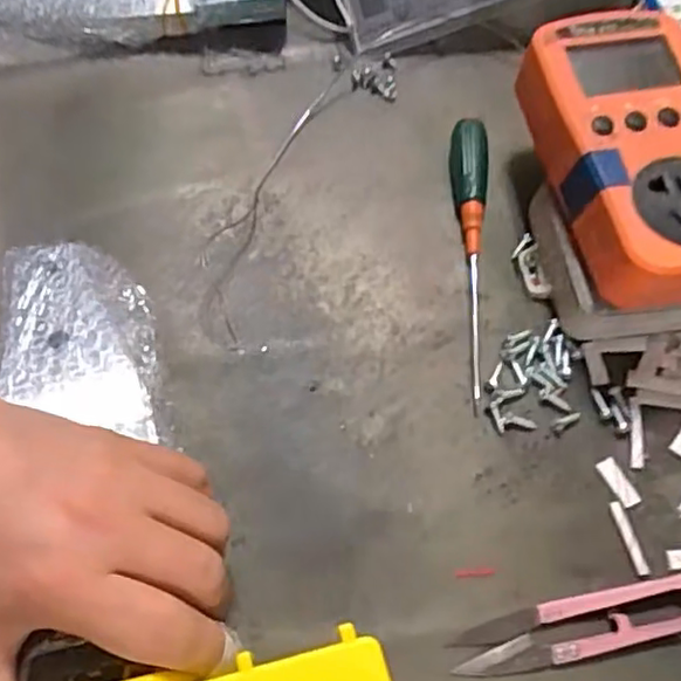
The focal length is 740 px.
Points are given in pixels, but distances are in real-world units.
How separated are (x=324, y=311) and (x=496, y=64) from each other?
178mm

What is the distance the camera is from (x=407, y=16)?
396 mm

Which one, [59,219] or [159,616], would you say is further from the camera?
[59,219]

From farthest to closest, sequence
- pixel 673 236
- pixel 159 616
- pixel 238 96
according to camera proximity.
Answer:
pixel 238 96 > pixel 673 236 > pixel 159 616

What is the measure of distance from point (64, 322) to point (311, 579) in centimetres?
14.6

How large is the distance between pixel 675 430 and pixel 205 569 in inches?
8.14

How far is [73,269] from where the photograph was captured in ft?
1.037

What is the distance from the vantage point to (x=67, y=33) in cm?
37.1

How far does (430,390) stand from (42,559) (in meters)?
0.175

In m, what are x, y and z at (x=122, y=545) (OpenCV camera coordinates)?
(-0.069, 0.065, 0.226)

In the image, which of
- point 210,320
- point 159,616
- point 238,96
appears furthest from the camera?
point 238,96

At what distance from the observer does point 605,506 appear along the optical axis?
1.020 ft

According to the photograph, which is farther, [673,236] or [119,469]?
[673,236]

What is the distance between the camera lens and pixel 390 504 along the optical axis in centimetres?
30.3

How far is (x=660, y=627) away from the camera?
288 mm

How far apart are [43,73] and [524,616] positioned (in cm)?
34.1

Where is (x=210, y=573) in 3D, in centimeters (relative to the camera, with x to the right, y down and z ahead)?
(-4.4, 7.8, 24.3)

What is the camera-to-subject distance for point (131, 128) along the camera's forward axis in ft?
1.182

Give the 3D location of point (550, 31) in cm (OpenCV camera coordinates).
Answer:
(8.7, -13.1, 32.8)

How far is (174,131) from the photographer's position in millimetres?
364

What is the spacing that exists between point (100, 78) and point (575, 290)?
0.834ft

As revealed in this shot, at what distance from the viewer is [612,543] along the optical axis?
1.000ft
